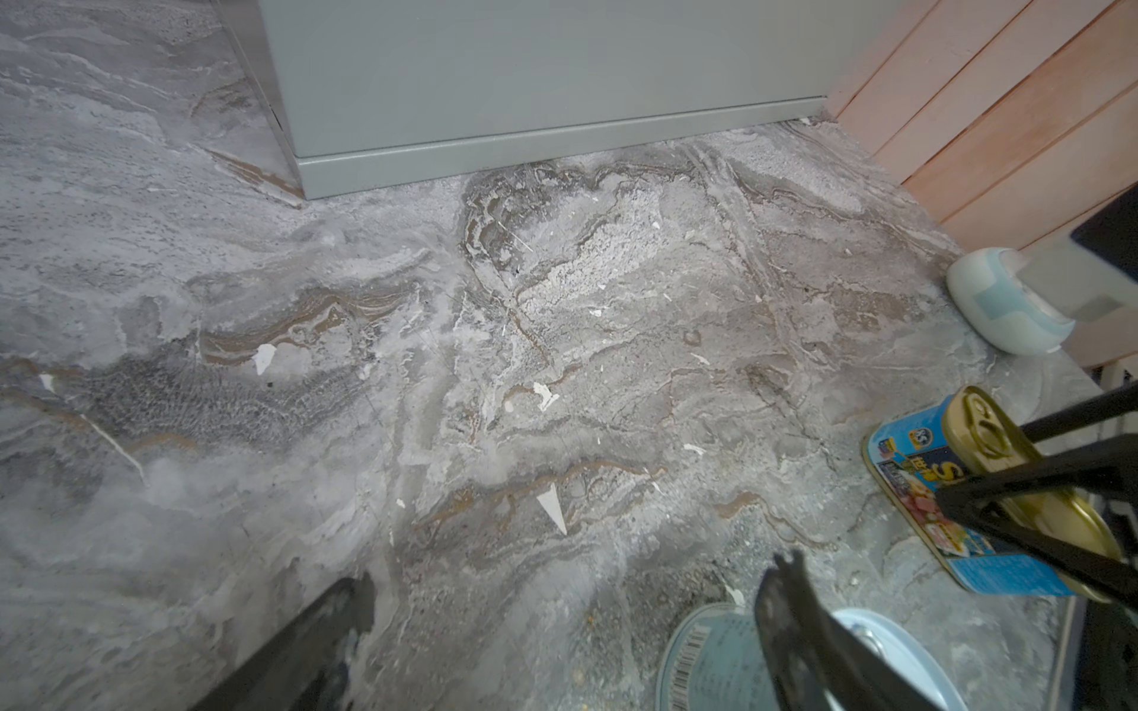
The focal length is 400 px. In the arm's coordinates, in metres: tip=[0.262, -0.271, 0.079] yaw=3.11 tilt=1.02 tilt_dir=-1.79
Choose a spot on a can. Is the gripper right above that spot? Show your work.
Can: pixel (958, 440)
Spot straight below the gripper: (500, 605)
Offset right in the picture ≈ 0.225 m
Offset up in the picture ≈ 0.067 m
Picture right, in the arm's axes = (cos(yaw), sin(yaw)) = (cos(3.11), sin(3.11)) = (-1.000, 0.032)
Picture up, in the arm's axes = (-sin(yaw), cos(yaw)) = (-0.032, -1.000)
Move = offset right × picture right + offset up × picture up = 0.225 × (-1.000, 0.032) + 0.067 × (-0.032, -1.000) = (-0.227, -0.060) m
New position = tip + move = (0.262, -0.271) + (-0.227, -0.060) = (0.035, -0.331) m
Distance to move = √((-0.227)² + (-0.060)²) = 0.235 m
Lined up (within 0.02 m)? 0.235 ≥ 0.02, so no
